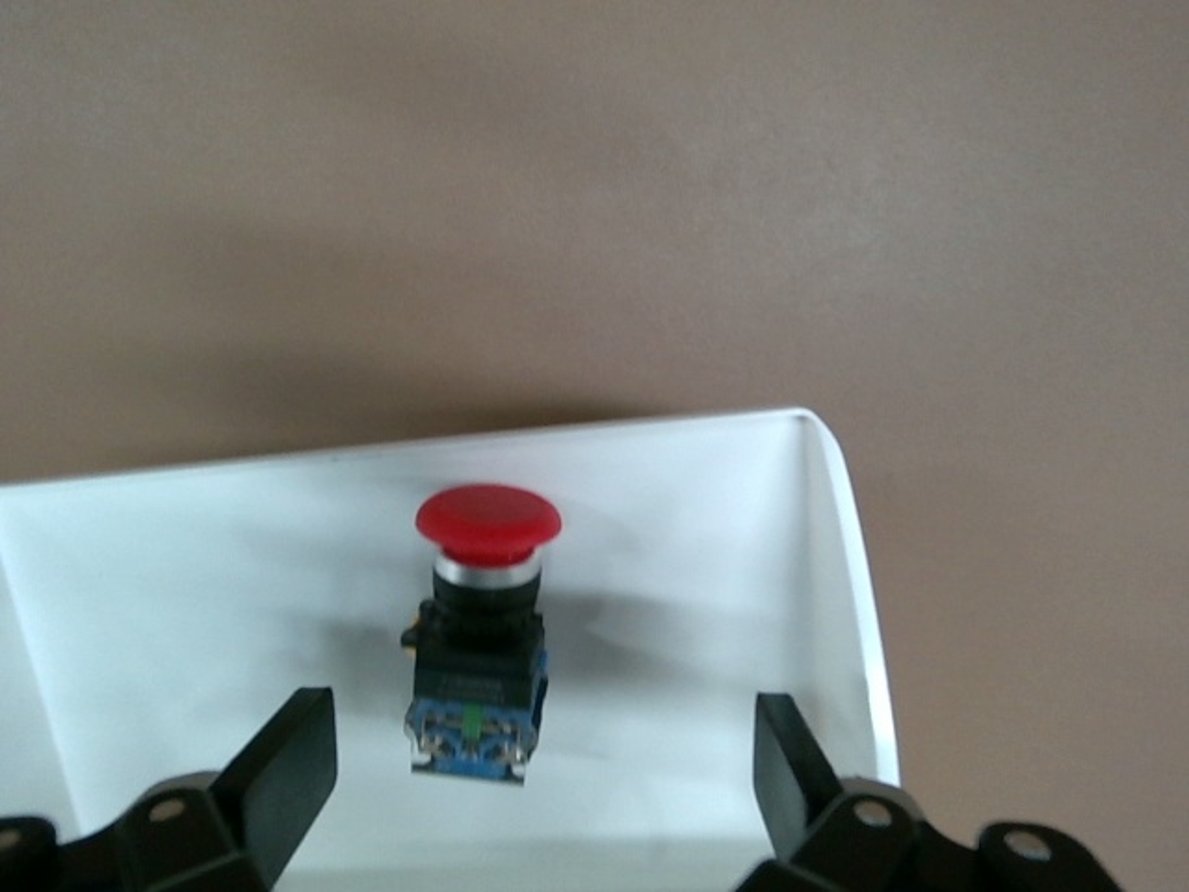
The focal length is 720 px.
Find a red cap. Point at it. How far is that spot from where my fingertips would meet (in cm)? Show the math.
Where the fingertips would meet: pixel (551, 710), depth: about 16.4 cm
Red cap: pixel (485, 524), depth: about 19.8 cm
Forward = object depth - fingertip depth = 19.8 - 16.4 = 3.4 cm
Right of the fingertips: about -2.0 cm
Down from the fingertips: about -3.9 cm
Total distance = sqrt(forward^2 + right^2 + down^2) = sqrt(3.4^2 + (-2.0)^2 + (-3.9)^2) = 5.5 cm
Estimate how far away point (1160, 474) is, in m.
0.347
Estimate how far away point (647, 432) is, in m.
0.209
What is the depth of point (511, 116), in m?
0.328
